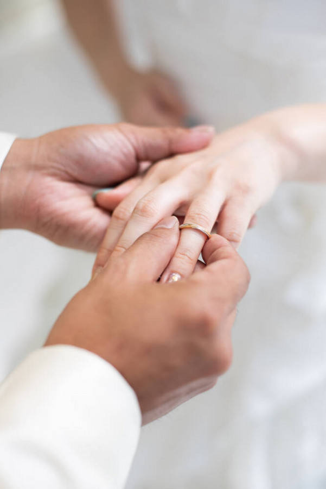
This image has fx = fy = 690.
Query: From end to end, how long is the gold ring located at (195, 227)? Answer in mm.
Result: 19 millimeters.
